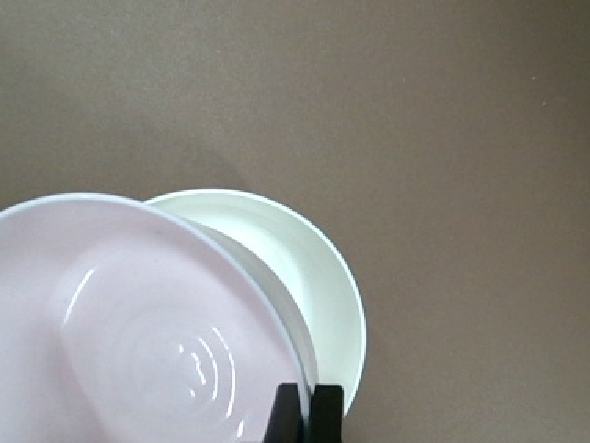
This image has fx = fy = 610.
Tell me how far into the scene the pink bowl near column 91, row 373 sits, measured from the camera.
I'd say 20.5 centimeters.

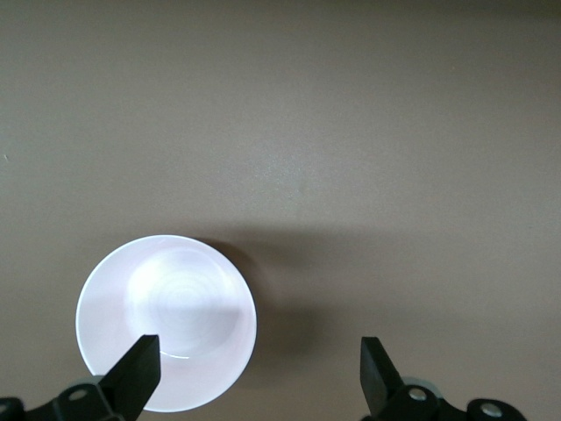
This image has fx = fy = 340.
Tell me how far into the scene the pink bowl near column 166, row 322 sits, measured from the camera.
I'd say 26.9 centimeters.

